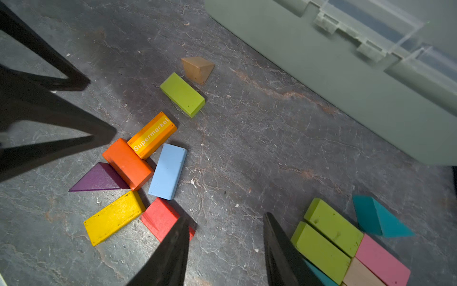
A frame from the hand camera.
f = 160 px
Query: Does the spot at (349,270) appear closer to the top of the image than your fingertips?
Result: No.
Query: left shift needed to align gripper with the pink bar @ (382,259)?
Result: No.
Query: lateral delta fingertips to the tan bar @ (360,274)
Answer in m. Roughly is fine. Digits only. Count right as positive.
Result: +0.15
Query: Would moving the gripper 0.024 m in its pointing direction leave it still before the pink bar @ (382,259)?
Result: Yes.
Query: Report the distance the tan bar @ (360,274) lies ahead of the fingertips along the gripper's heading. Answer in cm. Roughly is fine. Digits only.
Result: 4
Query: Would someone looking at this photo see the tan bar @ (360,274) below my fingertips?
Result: Yes.
